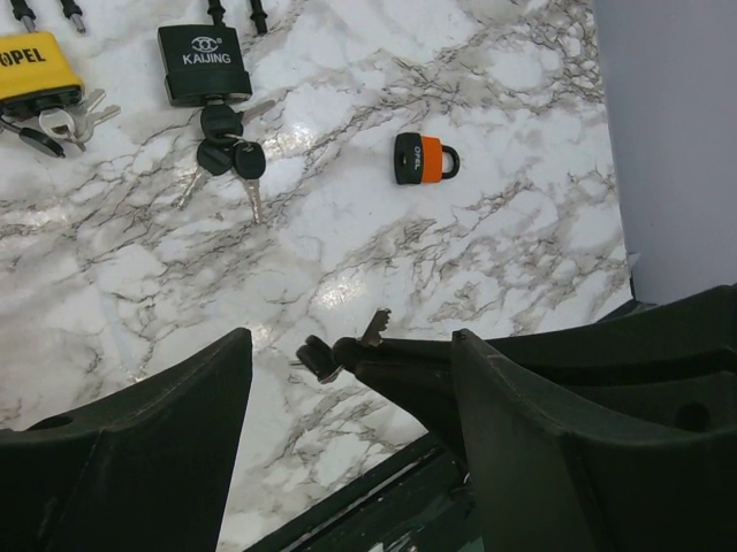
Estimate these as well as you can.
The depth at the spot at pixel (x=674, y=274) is 62.3 centimeters.
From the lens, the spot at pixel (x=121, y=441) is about 7.1 centimeters away.
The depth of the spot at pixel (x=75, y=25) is 29.3 centimeters.
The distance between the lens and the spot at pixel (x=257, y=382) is 37.9 centimeters.
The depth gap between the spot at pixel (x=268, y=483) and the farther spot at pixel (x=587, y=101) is 15.1 centimeters.
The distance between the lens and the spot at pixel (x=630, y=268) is 65.9 centimeters.
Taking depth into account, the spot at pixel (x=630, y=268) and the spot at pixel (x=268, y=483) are 57.6 centimeters apart.
